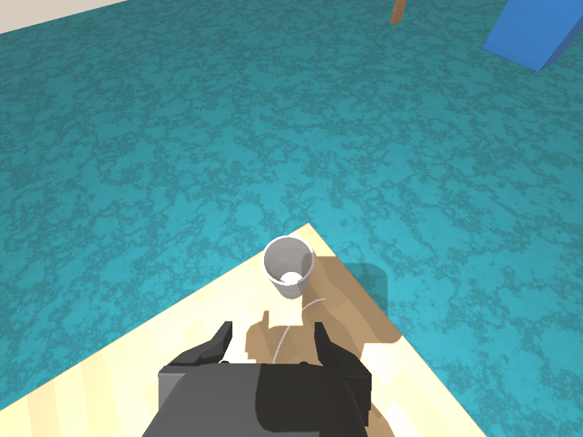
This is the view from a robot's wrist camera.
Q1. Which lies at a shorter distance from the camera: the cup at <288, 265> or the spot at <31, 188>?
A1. cup at <288, 265>

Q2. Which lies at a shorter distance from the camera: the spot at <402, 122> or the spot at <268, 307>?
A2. spot at <268, 307>

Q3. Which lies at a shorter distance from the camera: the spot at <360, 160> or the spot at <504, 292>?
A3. spot at <504, 292>

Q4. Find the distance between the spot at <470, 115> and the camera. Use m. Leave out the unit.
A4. 1.71

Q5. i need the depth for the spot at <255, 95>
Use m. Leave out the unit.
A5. 1.95

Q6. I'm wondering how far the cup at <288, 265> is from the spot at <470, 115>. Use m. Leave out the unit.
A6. 1.97

